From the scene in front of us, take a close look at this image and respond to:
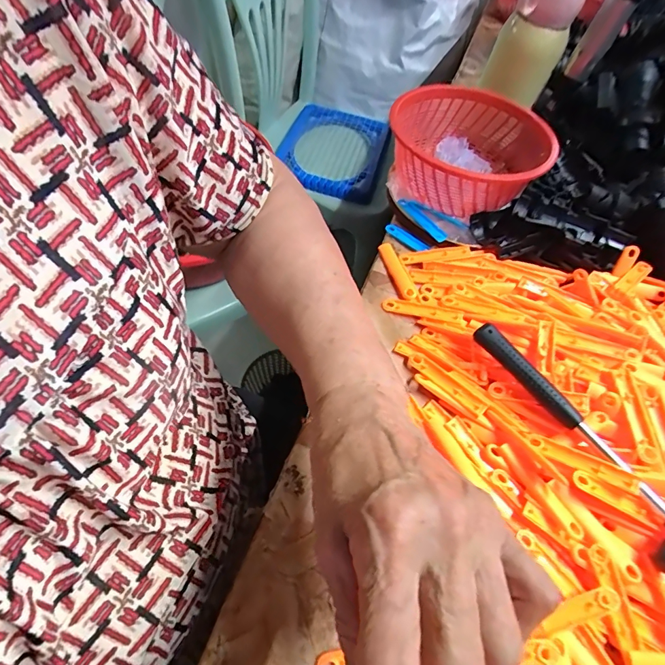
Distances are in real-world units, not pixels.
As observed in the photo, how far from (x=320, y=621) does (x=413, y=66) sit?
115.9 centimetres

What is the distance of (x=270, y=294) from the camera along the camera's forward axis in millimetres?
290

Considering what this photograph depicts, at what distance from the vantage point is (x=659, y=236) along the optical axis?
417mm

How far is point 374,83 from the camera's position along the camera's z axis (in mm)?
1070

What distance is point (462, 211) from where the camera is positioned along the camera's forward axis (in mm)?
471

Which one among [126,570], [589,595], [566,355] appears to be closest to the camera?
[126,570]

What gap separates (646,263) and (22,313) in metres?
0.515

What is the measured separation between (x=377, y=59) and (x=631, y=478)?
42.81 inches

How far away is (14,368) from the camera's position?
164 millimetres

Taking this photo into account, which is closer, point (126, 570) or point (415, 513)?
point (415, 513)

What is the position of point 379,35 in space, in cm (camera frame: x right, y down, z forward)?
(11.3, -72.2, 101.9)

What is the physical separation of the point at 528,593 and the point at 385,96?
3.752 ft

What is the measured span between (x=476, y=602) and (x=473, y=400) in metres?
0.204

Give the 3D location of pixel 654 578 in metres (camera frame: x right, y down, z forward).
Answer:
(0.217, 0.166, 0.283)

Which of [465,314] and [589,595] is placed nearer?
[589,595]

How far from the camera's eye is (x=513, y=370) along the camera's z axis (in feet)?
1.138

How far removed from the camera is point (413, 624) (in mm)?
143

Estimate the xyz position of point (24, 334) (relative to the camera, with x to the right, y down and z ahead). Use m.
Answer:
(-0.123, 0.001, 0.167)

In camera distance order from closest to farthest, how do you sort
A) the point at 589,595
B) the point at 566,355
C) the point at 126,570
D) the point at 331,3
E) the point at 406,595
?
the point at 406,595 → the point at 126,570 → the point at 589,595 → the point at 566,355 → the point at 331,3

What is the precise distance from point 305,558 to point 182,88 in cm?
29.5

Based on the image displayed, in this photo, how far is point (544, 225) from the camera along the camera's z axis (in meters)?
0.429

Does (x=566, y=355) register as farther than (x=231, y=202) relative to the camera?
Yes

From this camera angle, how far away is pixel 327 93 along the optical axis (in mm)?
1112
